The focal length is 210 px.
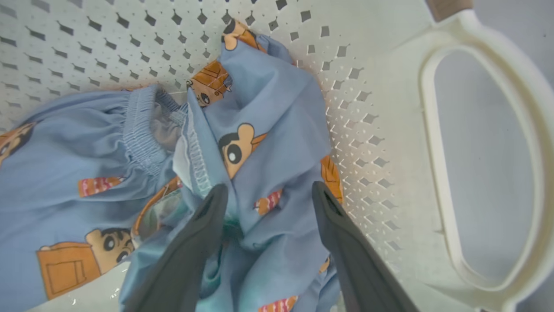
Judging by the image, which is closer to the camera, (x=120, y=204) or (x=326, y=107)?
(x=120, y=204)

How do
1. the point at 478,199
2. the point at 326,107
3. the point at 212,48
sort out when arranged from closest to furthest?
the point at 478,199
the point at 212,48
the point at 326,107

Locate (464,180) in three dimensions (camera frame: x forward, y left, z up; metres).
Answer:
(0.086, -0.078, -0.011)

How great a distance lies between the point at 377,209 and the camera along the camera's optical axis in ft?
0.405

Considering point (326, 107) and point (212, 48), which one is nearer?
point (212, 48)

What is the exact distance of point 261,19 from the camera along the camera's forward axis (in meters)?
0.094

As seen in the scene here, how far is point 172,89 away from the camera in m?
0.124

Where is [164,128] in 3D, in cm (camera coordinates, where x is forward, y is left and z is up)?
(10.9, 5.7, 1.3)

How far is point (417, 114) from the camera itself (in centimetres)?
9.1

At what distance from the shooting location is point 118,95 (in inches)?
4.27

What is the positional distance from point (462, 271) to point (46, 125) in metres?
0.199

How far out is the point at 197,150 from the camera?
97mm

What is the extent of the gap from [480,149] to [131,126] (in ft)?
0.485

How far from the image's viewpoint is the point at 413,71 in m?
0.084

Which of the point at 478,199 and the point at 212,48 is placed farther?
the point at 212,48

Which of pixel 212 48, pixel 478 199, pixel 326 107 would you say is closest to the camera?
pixel 478 199

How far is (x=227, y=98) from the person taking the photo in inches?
4.30

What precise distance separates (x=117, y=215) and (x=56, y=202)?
22 mm

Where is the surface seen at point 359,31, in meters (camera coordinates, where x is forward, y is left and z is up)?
(0.086, -0.034, 0.050)

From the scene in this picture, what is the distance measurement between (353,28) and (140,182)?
0.380 ft

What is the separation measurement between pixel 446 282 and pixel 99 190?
16.2 cm

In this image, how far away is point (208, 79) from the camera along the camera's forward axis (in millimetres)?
117

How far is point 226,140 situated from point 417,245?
108 millimetres
